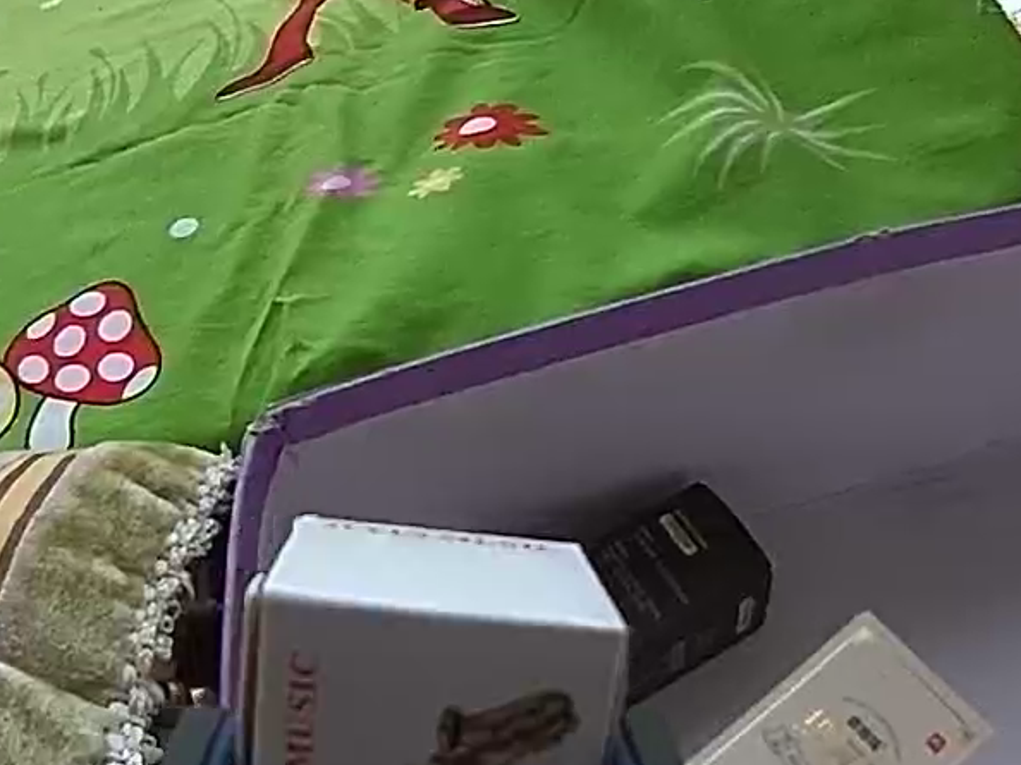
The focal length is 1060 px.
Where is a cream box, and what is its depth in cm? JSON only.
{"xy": [841, 748], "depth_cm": 24.5}
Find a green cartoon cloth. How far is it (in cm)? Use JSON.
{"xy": [239, 112], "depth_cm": 37.7}
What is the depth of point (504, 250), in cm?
29.1
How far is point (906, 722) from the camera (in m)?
0.244
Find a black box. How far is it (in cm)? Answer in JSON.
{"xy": [686, 576], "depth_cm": 29.7}
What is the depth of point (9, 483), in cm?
23.2
